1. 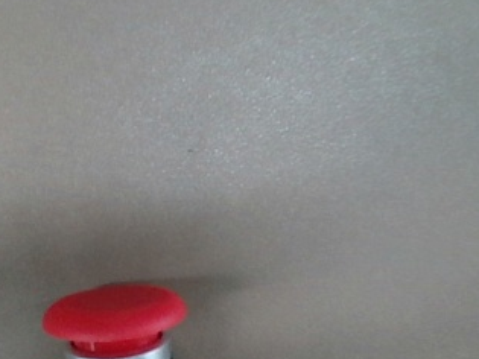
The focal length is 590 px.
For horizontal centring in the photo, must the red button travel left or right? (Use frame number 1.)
Right.
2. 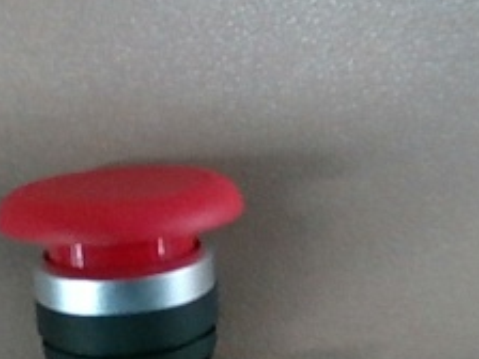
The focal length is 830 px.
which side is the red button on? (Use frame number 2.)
Left.
